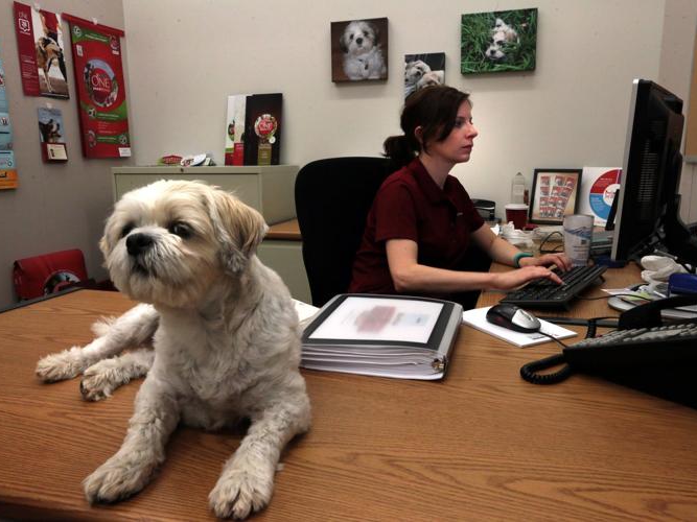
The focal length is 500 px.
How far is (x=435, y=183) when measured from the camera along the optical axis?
1.70 meters

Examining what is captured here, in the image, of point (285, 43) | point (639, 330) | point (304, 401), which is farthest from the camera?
point (285, 43)

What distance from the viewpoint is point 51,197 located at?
9.35 ft

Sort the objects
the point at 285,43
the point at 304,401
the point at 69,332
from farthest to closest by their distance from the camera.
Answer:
the point at 285,43 → the point at 69,332 → the point at 304,401

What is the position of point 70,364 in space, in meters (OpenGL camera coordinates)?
(-0.50, -0.19, -0.91)

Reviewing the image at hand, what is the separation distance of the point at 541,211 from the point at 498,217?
24 cm

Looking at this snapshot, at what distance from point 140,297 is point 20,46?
2.63 m

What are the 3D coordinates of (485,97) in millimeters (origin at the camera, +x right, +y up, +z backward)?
(741, 884, -2704)

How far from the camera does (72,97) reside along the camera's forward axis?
294 cm

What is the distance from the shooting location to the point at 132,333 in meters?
1.00

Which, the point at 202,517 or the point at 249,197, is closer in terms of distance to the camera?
the point at 202,517

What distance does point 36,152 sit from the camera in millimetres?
2737

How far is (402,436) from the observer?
2.18 feet

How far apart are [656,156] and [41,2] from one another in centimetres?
308

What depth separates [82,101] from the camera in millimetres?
2989

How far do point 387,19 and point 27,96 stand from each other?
197cm

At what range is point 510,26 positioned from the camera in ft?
8.42

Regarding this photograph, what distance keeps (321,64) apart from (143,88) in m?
1.26

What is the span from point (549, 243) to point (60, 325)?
186 centimetres

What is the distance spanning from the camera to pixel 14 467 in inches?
24.5

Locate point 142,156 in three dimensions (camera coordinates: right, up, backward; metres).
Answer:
(-1.40, 0.72, -3.43)

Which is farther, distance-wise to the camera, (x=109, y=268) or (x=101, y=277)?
(x=101, y=277)

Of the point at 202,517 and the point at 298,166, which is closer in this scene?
the point at 202,517
